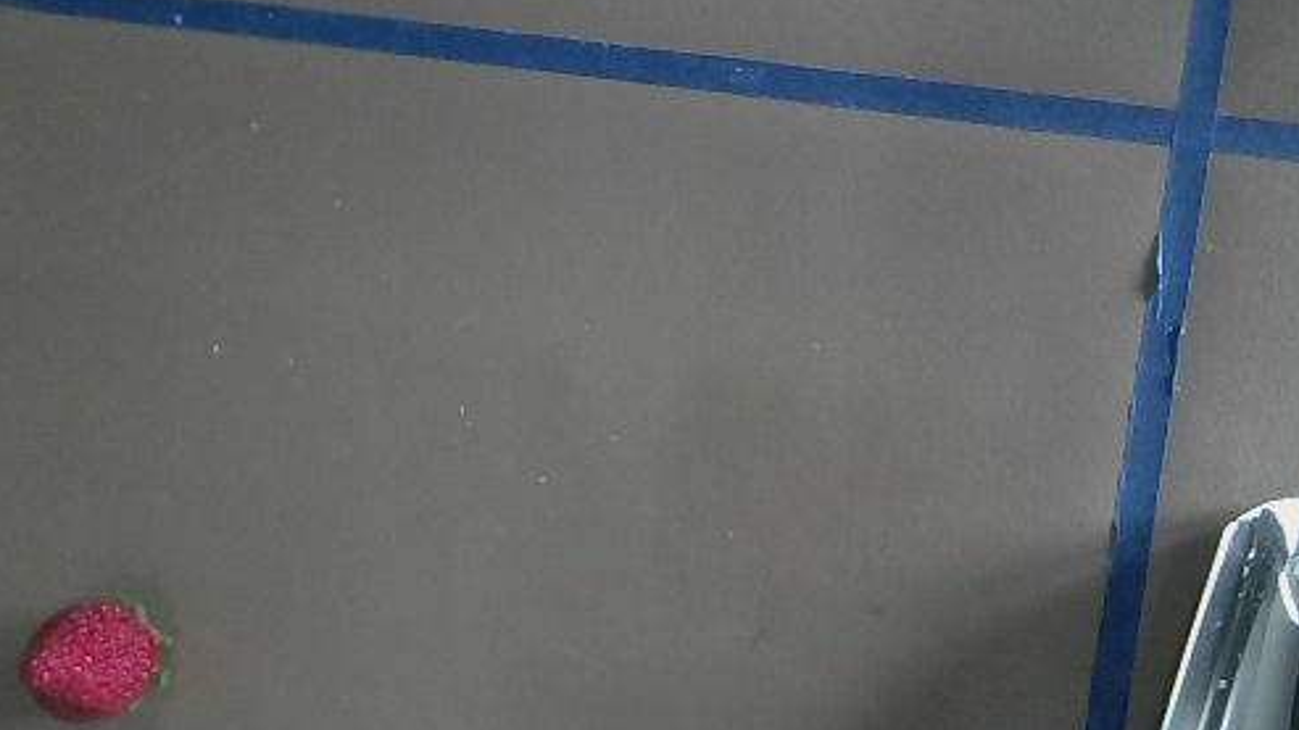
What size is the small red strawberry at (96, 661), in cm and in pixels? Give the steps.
Actual size ~ 3.0 cm
Edge pixels: (62, 613), (130, 707)
Apparent size = sqrt((130 - 62)**2 + (707 - 613)**2) = 116 px
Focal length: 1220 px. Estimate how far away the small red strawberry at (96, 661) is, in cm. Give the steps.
Distance from the camera = focal length * actual size / apparent size = 1220 * 3.0 / 116 = 31.6 cm
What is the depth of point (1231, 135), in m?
0.317
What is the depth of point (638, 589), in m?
0.326
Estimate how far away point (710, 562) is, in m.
0.324
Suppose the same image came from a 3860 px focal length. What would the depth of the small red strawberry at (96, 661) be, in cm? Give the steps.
Distance from the camera = focal length * actual size / apparent size = 3860 * 3.0 / 116 = 99.8 cm
